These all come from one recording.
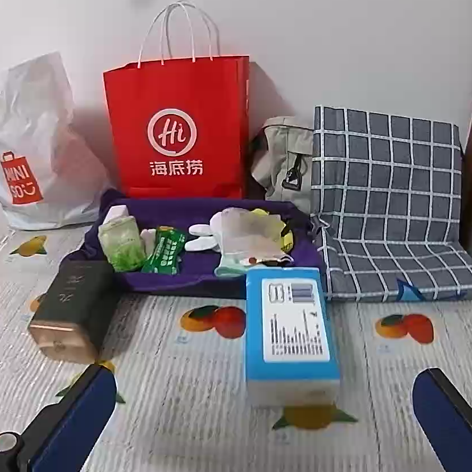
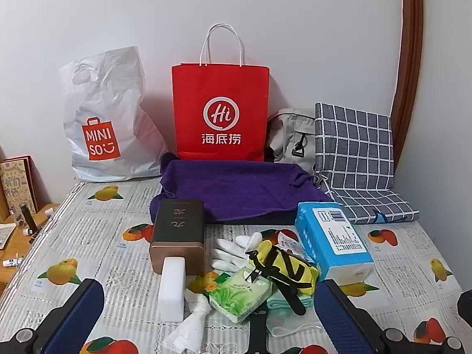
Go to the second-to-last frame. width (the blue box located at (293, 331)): 0.09 meters
